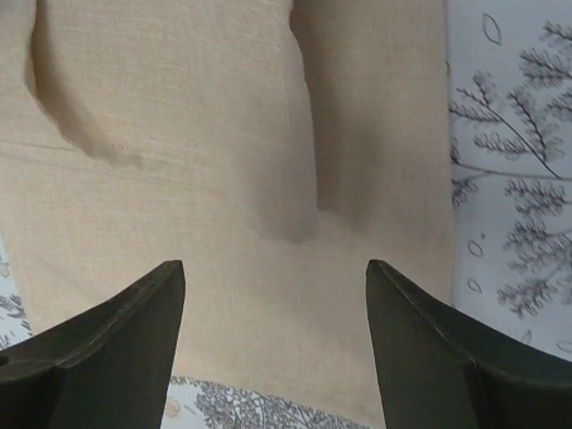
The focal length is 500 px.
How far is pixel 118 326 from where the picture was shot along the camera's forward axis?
0.305 feet

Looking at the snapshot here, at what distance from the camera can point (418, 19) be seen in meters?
0.17

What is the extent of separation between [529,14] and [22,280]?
294 millimetres

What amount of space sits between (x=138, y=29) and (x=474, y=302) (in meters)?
0.18

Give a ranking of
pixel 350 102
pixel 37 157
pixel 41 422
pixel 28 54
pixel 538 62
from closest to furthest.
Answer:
pixel 41 422 → pixel 538 62 → pixel 350 102 → pixel 28 54 → pixel 37 157

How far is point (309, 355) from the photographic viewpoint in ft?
0.76

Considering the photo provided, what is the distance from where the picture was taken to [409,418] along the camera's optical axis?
102 mm

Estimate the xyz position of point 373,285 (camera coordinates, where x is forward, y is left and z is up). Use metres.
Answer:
(0.142, -0.025, -0.020)

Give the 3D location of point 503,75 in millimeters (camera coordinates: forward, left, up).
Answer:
(160, -70, 45)

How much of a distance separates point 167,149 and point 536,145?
5.84 inches

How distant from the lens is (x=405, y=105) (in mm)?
176

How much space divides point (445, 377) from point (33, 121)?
0.780 ft

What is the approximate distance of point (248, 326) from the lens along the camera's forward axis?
0.788ft

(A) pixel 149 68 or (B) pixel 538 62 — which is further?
(A) pixel 149 68

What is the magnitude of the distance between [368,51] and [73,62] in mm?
138

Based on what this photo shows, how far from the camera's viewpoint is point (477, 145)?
171mm

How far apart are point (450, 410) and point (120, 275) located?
0.21 metres

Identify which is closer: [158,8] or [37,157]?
[158,8]

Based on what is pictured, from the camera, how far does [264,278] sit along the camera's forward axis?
22.6 centimetres

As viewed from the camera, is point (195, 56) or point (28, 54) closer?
point (195, 56)

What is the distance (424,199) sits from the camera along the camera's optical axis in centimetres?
18.5

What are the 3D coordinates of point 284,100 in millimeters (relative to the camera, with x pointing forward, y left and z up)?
(172, 1, 40)

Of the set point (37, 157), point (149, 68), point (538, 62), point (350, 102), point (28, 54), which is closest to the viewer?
point (538, 62)
